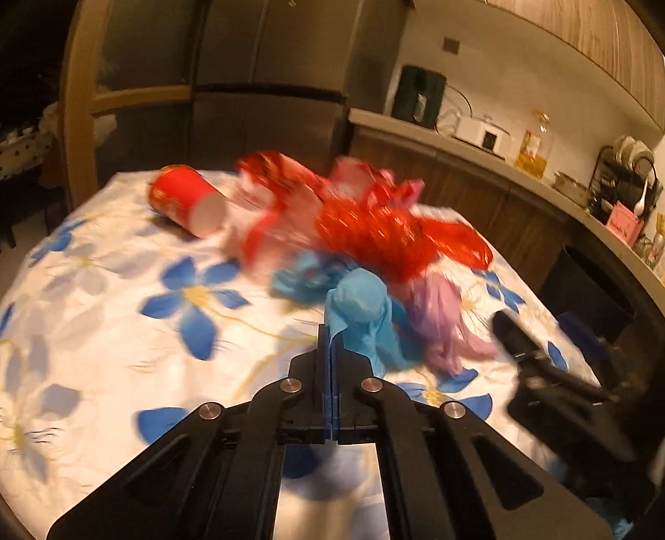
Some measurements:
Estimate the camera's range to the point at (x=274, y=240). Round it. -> 21 centimeters, roughly.
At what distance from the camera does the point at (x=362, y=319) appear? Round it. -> Looks like 13 centimeters.
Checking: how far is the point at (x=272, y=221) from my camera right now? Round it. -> About 22 centimeters.
